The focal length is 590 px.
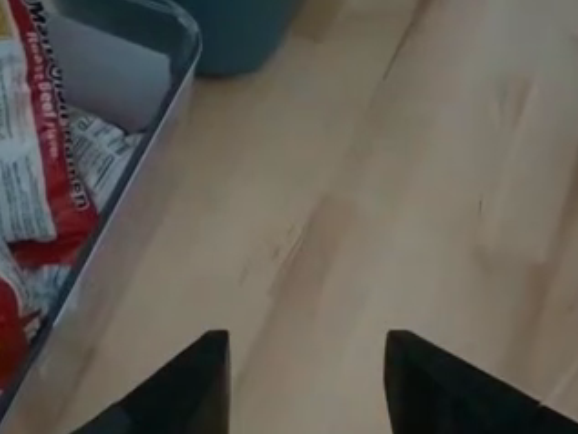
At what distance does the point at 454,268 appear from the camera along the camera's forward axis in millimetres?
331

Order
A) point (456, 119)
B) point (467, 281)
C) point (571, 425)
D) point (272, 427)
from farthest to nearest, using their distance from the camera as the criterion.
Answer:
point (456, 119), point (467, 281), point (272, 427), point (571, 425)

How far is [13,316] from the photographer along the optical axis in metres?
0.185

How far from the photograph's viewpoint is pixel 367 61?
1.299 feet

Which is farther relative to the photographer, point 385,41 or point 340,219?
point 385,41

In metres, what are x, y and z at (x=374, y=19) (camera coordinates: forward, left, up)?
(0.417, -0.058, 0.134)

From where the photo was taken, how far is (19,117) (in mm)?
240

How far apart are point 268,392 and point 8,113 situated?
0.170 metres

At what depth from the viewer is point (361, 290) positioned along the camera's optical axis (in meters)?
0.314

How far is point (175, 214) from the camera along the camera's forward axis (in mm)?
317

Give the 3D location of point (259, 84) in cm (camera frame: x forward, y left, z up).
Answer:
(37.1, 1.8, 8.1)

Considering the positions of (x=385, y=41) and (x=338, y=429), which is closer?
(x=338, y=429)

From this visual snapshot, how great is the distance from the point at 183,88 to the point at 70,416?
6.20 inches

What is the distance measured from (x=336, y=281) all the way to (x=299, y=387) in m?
0.061

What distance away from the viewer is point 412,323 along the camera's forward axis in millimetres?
311

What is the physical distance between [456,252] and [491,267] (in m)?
0.021

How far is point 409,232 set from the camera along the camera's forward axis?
0.337 metres

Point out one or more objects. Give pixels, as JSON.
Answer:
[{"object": "clear tub", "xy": [154, 41]}]
